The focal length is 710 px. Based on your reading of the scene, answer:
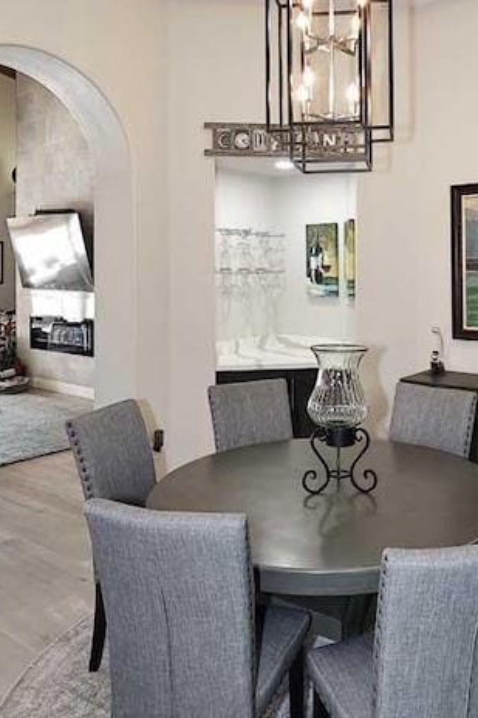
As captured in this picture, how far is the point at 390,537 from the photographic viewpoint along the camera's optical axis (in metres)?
2.11

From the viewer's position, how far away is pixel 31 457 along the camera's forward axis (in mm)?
6152

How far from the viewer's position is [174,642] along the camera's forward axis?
1.92 metres

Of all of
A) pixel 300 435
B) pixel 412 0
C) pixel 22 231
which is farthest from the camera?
pixel 22 231

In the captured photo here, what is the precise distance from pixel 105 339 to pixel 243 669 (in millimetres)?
3193

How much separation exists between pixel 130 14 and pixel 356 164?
1705mm

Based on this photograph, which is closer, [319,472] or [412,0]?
[319,472]

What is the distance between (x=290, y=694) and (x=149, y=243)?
293 centimetres

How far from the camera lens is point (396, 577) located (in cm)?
158

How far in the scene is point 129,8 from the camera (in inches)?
172

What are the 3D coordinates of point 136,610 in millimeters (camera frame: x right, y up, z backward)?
(-241, -619, -1940)

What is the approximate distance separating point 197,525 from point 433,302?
10.7 feet

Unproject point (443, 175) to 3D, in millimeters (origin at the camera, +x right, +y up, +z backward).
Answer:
(1361, 1224, -4488)

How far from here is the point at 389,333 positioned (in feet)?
15.6

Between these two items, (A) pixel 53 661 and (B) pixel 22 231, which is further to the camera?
(B) pixel 22 231

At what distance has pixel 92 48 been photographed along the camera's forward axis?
422 centimetres

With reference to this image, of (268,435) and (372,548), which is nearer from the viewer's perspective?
(372,548)

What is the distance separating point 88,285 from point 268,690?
6.76 meters

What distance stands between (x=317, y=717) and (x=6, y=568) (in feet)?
7.58

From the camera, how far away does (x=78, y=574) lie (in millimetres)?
3866

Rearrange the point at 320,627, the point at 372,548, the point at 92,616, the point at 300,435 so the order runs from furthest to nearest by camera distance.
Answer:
the point at 300,435
the point at 92,616
the point at 320,627
the point at 372,548

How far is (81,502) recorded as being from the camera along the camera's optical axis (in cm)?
496

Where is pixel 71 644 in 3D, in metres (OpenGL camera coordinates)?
(-0.65, -1.13, -3.18)
